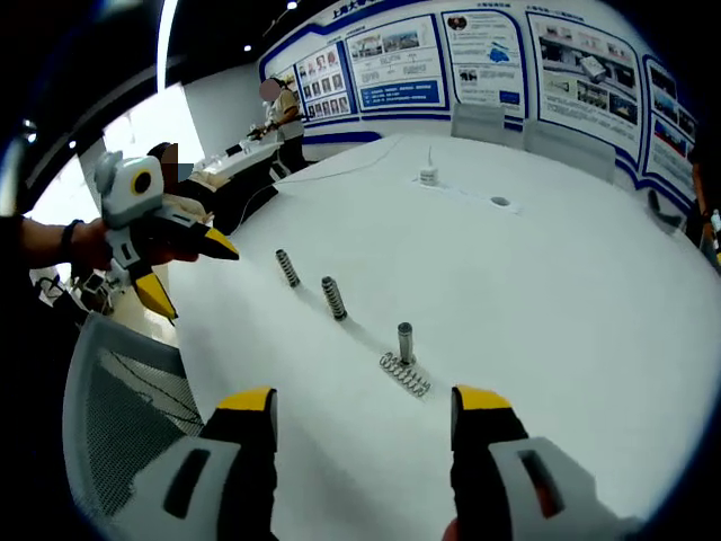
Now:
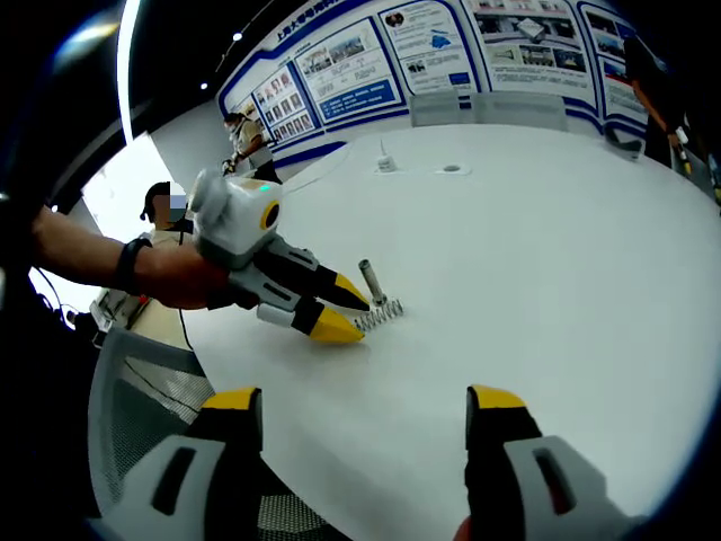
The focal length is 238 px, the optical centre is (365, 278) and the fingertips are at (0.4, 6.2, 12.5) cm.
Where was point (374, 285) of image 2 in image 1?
[407, 349]
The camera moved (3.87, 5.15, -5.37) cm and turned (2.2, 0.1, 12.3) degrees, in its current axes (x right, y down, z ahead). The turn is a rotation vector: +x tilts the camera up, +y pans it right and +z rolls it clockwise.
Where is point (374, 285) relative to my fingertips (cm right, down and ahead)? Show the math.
In image 1: (407, 349)
Lens distortion: small
With the camera's turn undone = (407, 349) rotated by (-2.2, -0.1, -12.3) degrees = (422, 348)
Parallax in y = 348 - 285 = 63 px
Pixels from centre = 348 - 278 = 70 px
Depth = (focal length × move down - pixels from centre × move ahead) / parallax = (238 × 5.15 - 70 × (-5.37)) / 63 = (1225.7 - (-375.9)) / 63 = 1601.6 / 63 = 25.4 cm
Right of the camera = (x - centre x) × depth / focal length = (374 - 365) × 25.4 / 238 = 1.0 cm
Down from the camera = (y - centre y) × depth / focal length = (285 - 278) × 25.4 / 238 = 0.7 cm
From the fingertips = (right, down, depth) - fingertips = (1.0, 0.7, 25.4) - (0.4, 6.2, 12.5) = (0.6, -5.5, 12.9) cm
Between the fingers? no
